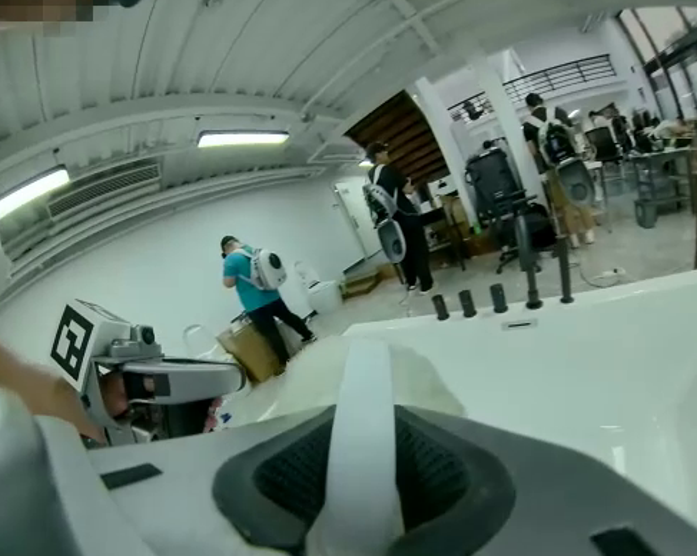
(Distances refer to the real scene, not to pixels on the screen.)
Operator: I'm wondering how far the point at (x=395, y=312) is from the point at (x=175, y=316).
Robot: 2.65 m
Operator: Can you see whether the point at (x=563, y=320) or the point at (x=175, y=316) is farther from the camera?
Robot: the point at (x=175, y=316)
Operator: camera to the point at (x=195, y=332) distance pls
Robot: 2.23 m
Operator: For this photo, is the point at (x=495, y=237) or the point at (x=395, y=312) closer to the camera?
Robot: the point at (x=495, y=237)
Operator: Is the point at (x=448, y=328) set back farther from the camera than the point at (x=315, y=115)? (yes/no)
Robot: no
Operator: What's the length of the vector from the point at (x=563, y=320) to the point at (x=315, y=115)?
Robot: 2.98 m
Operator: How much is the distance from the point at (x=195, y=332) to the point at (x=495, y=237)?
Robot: 3.39 m
